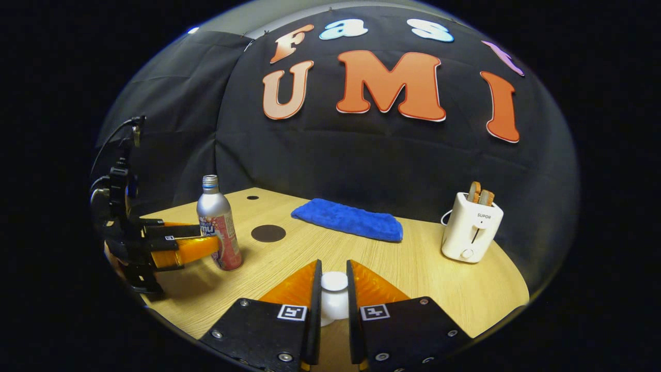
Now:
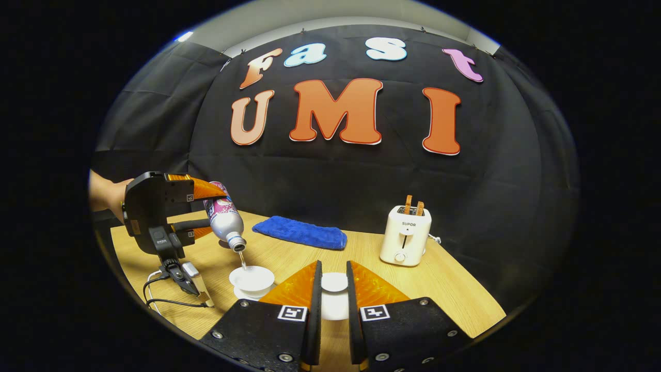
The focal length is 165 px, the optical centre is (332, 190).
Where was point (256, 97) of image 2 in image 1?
[291, 69]
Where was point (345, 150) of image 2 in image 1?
[404, 126]
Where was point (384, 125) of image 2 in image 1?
[447, 101]
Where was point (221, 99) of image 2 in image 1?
[249, 77]
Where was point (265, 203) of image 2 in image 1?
[305, 183]
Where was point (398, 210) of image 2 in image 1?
[465, 198]
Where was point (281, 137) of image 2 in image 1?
[326, 108]
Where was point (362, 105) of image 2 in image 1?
[421, 78]
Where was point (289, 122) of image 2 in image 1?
[335, 93]
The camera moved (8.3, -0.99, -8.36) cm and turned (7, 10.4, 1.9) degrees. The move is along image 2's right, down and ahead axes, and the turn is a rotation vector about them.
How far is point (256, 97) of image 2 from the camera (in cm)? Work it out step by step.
Match in image 1: (291, 69)
Lens distortion: too large to triangulate
Depth ≈ 61.9 cm
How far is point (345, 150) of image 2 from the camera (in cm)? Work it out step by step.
Match in image 1: (404, 126)
Lens distortion: too large to triangulate
Depth ≈ 55.8 cm
